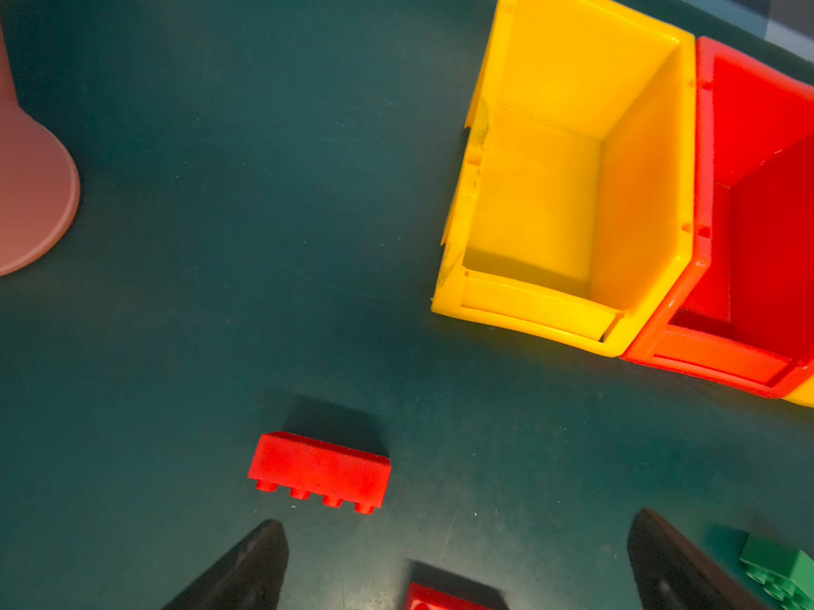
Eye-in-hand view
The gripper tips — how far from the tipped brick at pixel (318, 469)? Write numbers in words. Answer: One hundred millimetres
